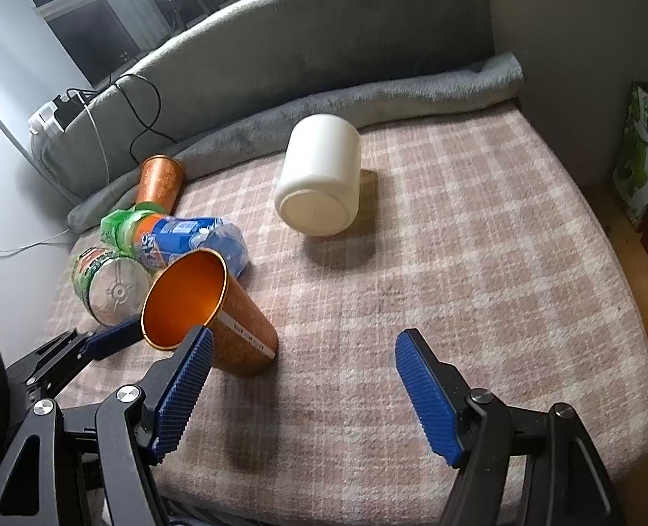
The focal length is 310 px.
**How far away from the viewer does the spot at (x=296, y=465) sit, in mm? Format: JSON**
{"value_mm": 180}

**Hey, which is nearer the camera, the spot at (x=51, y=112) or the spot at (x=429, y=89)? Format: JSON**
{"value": "spot at (x=429, y=89)"}

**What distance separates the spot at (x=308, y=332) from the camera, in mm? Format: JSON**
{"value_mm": 238}

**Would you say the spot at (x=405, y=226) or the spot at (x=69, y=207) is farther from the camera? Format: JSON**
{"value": "spot at (x=69, y=207)"}

